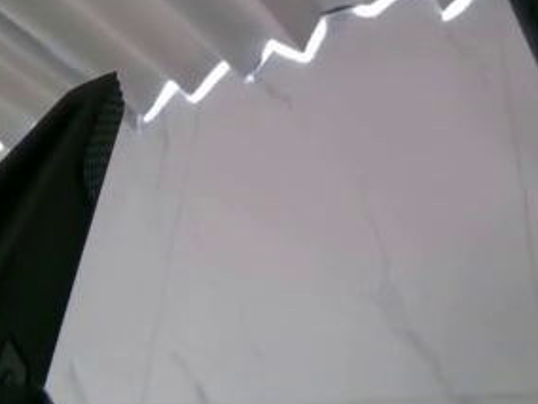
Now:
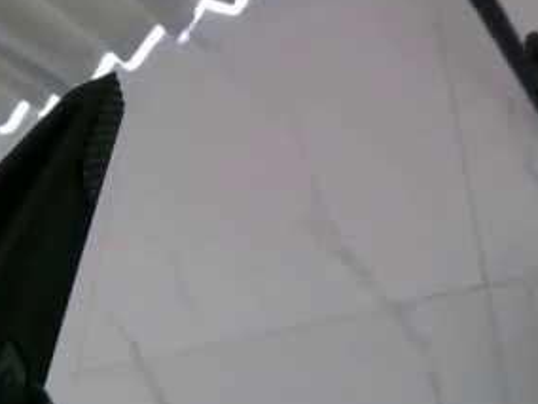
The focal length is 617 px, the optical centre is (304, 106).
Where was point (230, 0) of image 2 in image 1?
[299, 48]
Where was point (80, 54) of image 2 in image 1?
[140, 78]
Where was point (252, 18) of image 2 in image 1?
[321, 70]
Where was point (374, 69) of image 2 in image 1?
[446, 153]
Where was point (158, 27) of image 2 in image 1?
[223, 63]
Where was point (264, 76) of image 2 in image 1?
[333, 138]
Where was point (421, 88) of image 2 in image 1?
[494, 183]
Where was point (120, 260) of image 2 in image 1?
[183, 300]
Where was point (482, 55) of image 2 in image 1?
out of view
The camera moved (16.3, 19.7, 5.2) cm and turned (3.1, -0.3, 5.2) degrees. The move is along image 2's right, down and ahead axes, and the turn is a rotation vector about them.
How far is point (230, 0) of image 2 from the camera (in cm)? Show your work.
In image 1: (299, 48)
Lens distortion: small
Corrected for the turn = (299, 48) rotated by (-3.1, 0.3, -5.2) degrees = (299, 82)
Disparity in y = 82 − 0 = 82 px
Pixels from centre = 82 − 106 = -24 px
Depth = (focal length × move down − pixels from centre × move ahead) / disparity = (617 × 19.7 − (-24) × 5.2) / 82 = (12154.9 − (-124.8)) / 82 = 12279.7 / 82 = 149.8 cm
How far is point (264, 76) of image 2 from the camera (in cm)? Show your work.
In image 1: (333, 138)
Lens distortion: small
Corrected for the turn = (333, 138) rotated by (-3.1, 0.3, -5.2) degrees = (341, 169)
Disparity in y = 169 − 76 = 93 px
Pixels from centre = 169 − 106 = 63 px
Depth = (focal length × move down − pixels from centre × move ahead) / disparity = (617 × 19.7 − 63 × 5.2) / 93 = (12154.9 − 327.6) / 93 = 11827.3 / 93 = 127.2 cm
